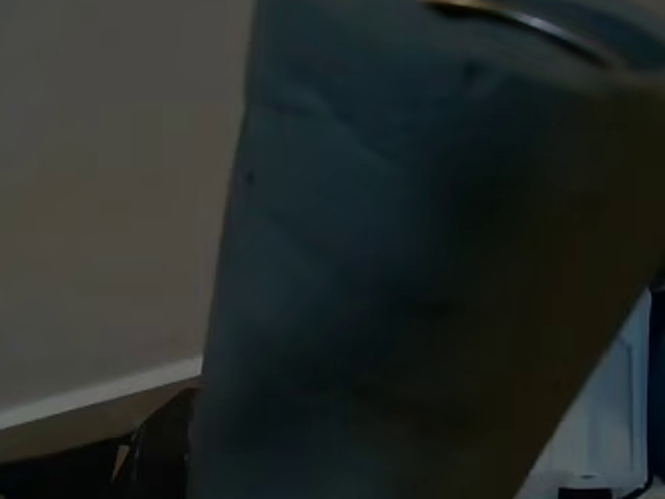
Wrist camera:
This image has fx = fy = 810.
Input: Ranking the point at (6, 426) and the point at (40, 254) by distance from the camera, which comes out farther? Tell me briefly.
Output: The farther one is the point at (6, 426).
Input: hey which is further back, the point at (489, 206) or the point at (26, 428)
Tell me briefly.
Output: The farther one is the point at (26, 428).
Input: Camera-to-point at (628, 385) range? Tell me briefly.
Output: The point at (628, 385) sits about 0.650 m away.
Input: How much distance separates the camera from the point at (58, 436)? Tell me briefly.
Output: Approximately 0.648 m.
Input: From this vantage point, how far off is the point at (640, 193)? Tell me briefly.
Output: That's 0.054 m.
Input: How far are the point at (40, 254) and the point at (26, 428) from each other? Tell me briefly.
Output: approx 0.246 m
